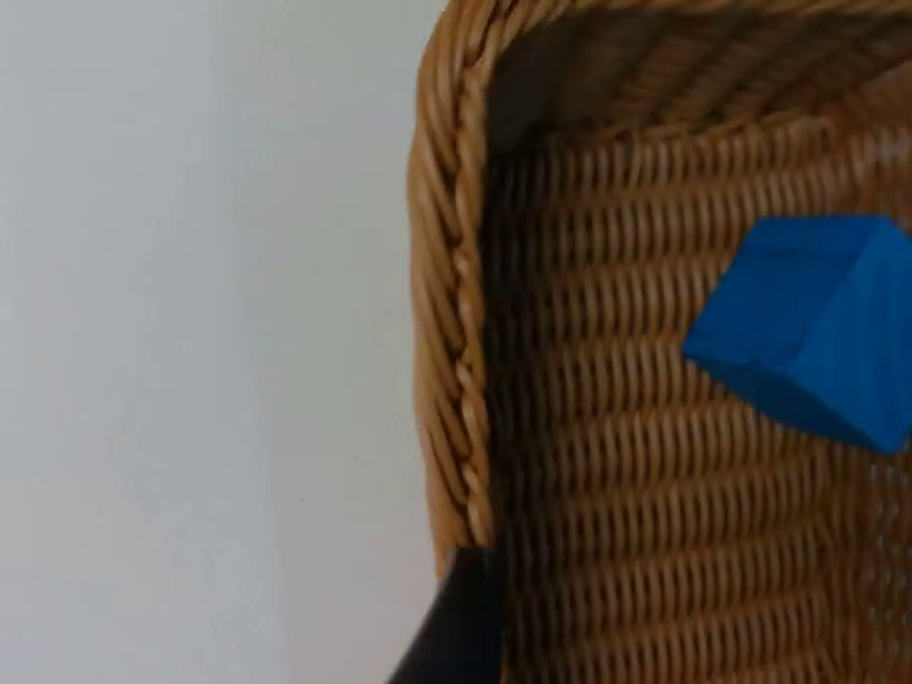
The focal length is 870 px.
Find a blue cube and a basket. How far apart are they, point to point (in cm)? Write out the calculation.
Blue cube: at (802, 328), depth: about 24.0 cm
Basket: at (603, 146), depth: about 26.4 cm
Gap in the image plane: about 7.5 cm
Depth gap = 26.4 - 24.0 = 2.4 cm
Straight-line distance = sqrt(gap in the image plane^2 + depth gap^2) = sqrt(7.5^2 + 2.4^2) = 7.9 cm
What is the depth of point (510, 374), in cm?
26.2
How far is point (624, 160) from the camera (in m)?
0.27
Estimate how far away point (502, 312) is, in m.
0.26
